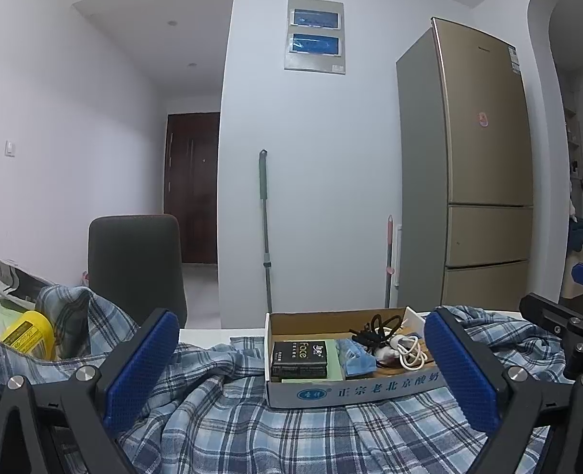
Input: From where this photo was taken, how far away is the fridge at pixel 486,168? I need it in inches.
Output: Roughly 39 inches.
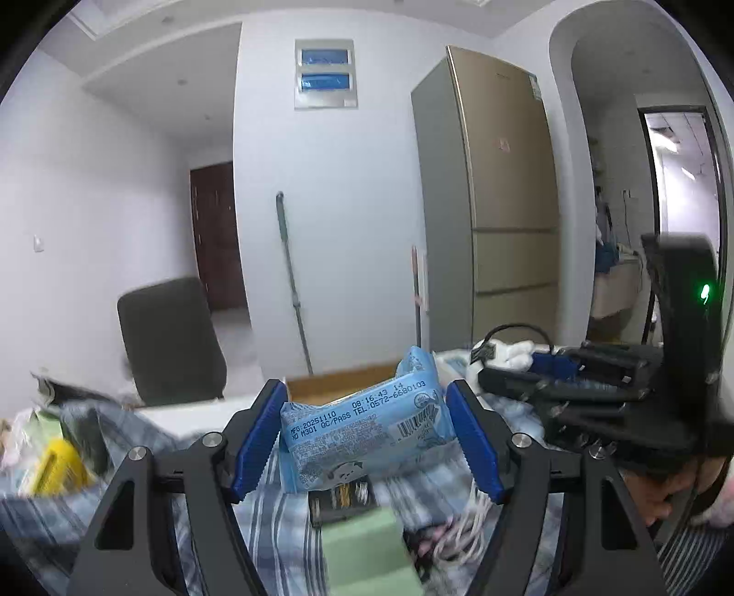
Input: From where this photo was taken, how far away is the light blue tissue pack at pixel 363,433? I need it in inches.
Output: Roughly 4 inches.
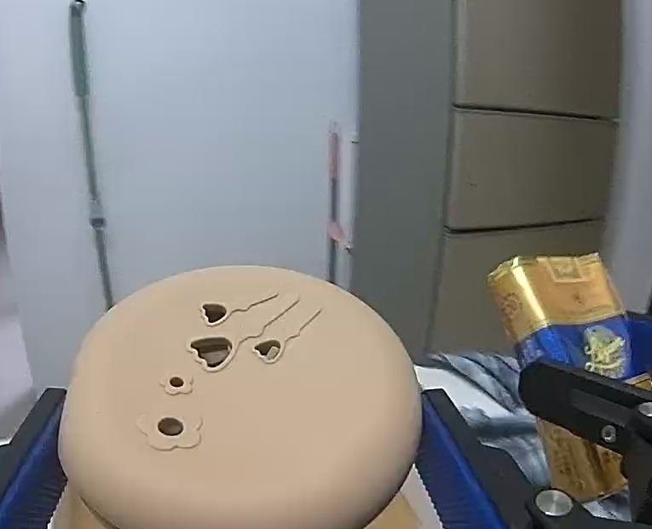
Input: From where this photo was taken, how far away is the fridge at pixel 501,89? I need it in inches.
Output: Roughly 38 inches.
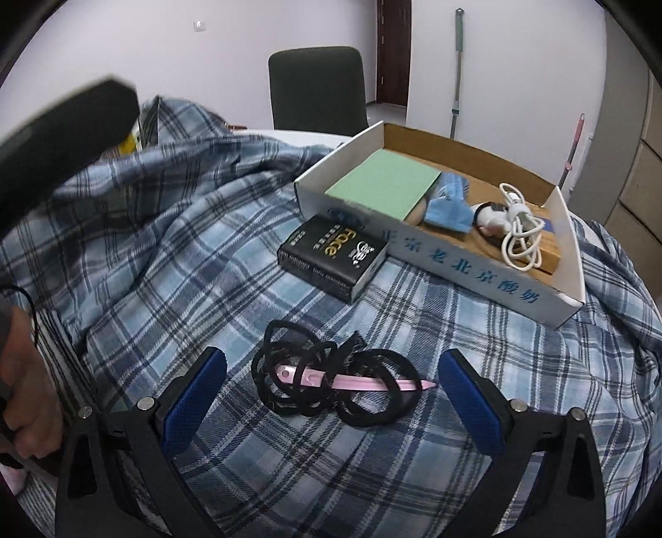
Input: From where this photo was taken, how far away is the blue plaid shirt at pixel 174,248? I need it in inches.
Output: Roughly 8 inches.
